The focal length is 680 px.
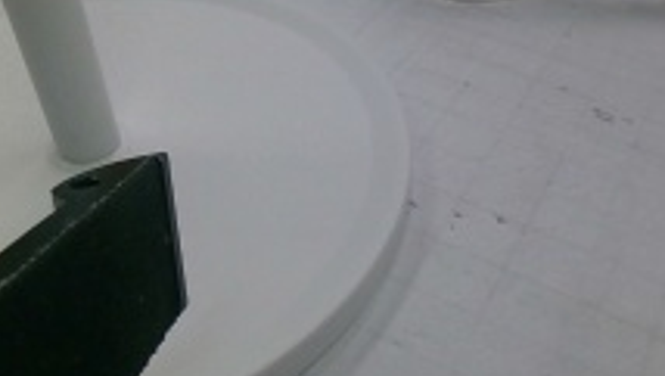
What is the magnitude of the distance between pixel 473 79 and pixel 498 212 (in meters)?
0.075

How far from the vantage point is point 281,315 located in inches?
7.19

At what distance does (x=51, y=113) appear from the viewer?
213mm

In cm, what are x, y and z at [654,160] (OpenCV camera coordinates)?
(12.1, -1.0, 23.9)

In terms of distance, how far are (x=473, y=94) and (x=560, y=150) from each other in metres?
0.044

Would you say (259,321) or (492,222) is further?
(492,222)

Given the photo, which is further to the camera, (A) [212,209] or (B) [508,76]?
(B) [508,76]

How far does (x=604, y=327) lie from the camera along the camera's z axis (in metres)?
0.189

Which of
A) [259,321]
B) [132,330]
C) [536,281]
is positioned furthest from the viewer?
[536,281]

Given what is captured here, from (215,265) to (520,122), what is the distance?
0.129 m

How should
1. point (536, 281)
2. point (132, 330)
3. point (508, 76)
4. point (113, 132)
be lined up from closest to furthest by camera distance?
point (132, 330)
point (536, 281)
point (113, 132)
point (508, 76)

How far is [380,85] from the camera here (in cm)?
25.2

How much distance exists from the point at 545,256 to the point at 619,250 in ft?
0.084

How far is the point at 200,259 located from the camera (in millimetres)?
197

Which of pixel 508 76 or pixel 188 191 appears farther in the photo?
pixel 508 76

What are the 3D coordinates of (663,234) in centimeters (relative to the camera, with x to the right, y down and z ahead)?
(11.1, 1.6, 21.3)

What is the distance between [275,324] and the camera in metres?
0.181

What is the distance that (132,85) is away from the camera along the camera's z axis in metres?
0.253

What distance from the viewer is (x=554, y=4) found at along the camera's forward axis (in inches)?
12.44

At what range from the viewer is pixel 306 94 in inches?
9.83

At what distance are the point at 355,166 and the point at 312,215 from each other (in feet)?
0.084

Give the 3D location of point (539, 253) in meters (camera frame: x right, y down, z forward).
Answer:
(0.066, 0.021, 0.209)

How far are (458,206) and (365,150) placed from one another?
1.44 inches
